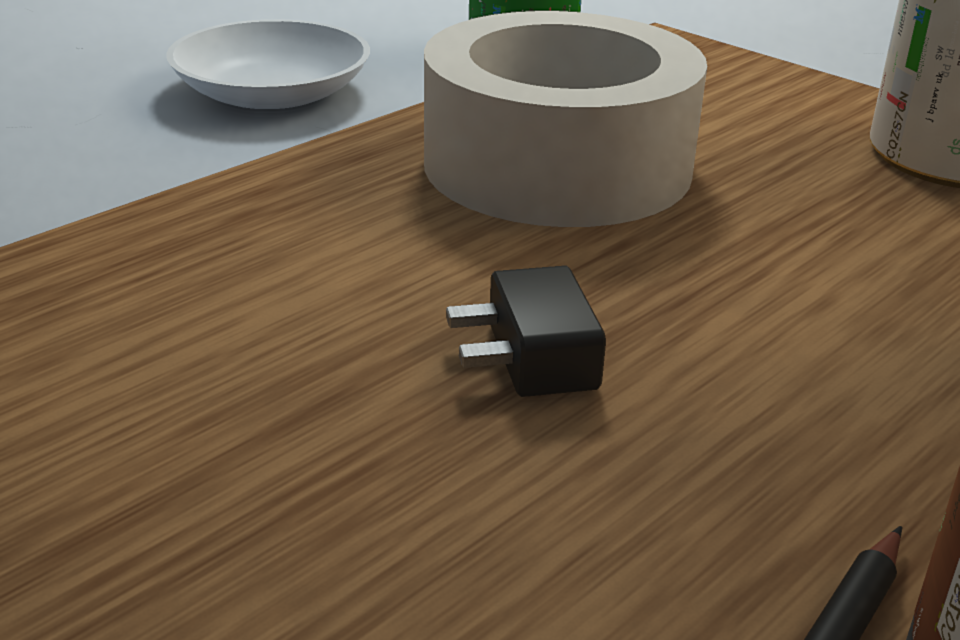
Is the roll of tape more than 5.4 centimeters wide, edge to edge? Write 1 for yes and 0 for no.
1
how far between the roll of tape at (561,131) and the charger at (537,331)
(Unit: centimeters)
10.9 centimeters
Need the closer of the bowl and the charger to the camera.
The charger
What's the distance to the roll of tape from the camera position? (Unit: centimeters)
42.0 centimeters
